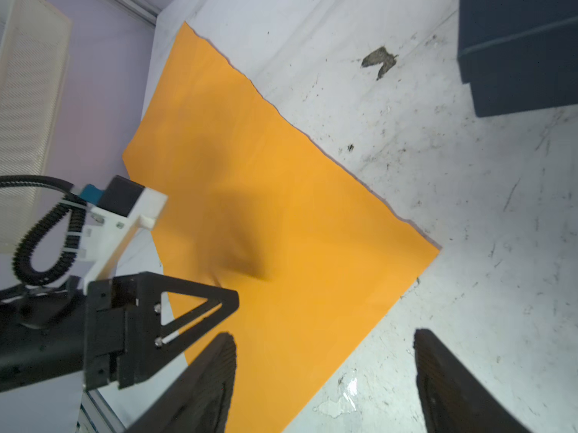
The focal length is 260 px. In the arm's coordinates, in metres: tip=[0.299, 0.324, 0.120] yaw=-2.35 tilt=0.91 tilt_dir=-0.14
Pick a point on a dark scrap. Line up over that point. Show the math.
Dark scrap: pixel (377, 59)
Spot straight below the gripper: (412, 302)
Error right in the image ≈ -0.014 m
Error up in the image ≈ 0.184 m
Image right, in the arm's axes = (cos(yaw), sin(yaw)) = (cos(-2.35), sin(-2.35)) = (-0.703, -0.711)
Image up, in the arm's axes = (-sin(yaw), cos(yaw)) = (0.711, -0.703)
Move = error right * image right + error up * image up = -0.014 * (-0.703, -0.711) + 0.184 * (0.711, -0.703) = (0.141, -0.119) m
Goal = tip + move = (0.299, 0.324) + (0.141, -0.119) = (0.440, 0.205) m
Length of the move = sqrt(0.141^2 + (-0.119)^2) = 0.185 m
Lined up before the move (within 0.02 m)? 0.185 >= 0.02, so no
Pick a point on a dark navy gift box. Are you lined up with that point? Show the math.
Dark navy gift box: pixel (574, 34)
Spot straight below the gripper: (412, 302)
Error right in the image ≈ 0.090 m
Error up in the image ≈ 0.104 m
Image right, in the arm's axes = (cos(yaw), sin(yaw)) = (cos(-2.35), sin(-2.35)) = (-0.703, -0.711)
Image up, in the arm's axes = (-sin(yaw), cos(yaw)) = (0.711, -0.703)
Move = error right * image right + error up * image up = 0.090 * (-0.703, -0.711) + 0.104 * (0.711, -0.703) = (0.011, -0.137) m
Goal = tip + move = (0.299, 0.324) + (0.011, -0.137) = (0.310, 0.187) m
Length of the move = sqrt(0.011^2 + (-0.137)^2) = 0.137 m
Lined up (within 0.02 m)? 0.137 >= 0.02, so no
